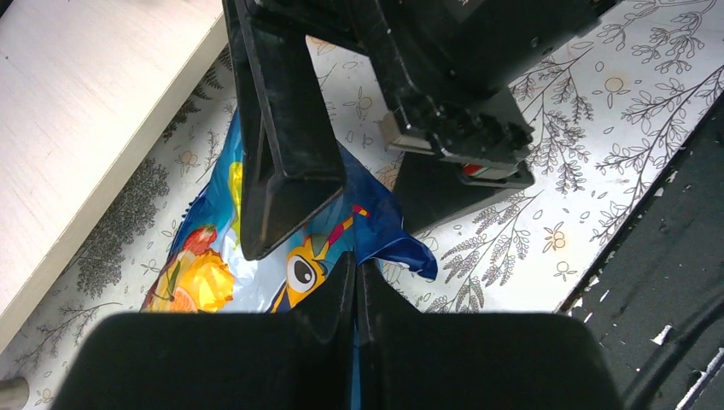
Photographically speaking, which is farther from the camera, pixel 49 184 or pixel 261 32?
pixel 49 184

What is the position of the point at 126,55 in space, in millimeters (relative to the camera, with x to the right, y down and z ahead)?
(-155, -100, 238)

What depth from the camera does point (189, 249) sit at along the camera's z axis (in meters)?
0.22

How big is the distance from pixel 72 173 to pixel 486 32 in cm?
25.5

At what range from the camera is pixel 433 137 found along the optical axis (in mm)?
105

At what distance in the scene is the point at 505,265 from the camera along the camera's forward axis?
0.20 meters

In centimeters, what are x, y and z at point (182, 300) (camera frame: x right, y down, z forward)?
(-10.3, 5.2, 20.7)

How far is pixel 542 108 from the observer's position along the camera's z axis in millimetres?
216

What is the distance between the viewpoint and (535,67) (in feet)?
0.73

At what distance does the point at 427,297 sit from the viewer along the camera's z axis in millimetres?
213

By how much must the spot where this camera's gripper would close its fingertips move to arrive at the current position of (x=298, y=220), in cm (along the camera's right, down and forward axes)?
(-2.0, -1.5, -2.5)

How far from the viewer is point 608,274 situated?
0.19 metres

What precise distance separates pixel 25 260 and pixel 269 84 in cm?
23.4

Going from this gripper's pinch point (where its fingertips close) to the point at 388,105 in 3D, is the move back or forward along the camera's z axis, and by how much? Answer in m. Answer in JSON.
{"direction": "back", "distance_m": 0.045}

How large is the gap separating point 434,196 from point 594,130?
10.2 cm

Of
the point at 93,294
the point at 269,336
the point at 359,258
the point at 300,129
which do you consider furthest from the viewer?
the point at 93,294

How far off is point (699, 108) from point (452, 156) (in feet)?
0.58

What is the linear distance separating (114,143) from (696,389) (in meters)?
0.34

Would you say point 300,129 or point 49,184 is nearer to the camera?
point 300,129

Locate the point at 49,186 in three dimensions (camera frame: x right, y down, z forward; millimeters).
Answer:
(-203, -15, 234)

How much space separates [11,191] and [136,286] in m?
0.10

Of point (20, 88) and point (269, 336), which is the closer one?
point (269, 336)

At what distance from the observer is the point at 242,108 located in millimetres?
133

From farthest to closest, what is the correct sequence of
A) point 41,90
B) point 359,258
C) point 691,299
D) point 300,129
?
point 41,90, point 691,299, point 359,258, point 300,129

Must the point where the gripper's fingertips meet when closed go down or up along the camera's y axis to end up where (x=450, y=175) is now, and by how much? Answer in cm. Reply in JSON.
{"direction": "up", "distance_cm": 3.5}

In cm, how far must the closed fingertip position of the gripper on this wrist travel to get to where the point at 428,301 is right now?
8.2

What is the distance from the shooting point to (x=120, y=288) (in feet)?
0.92
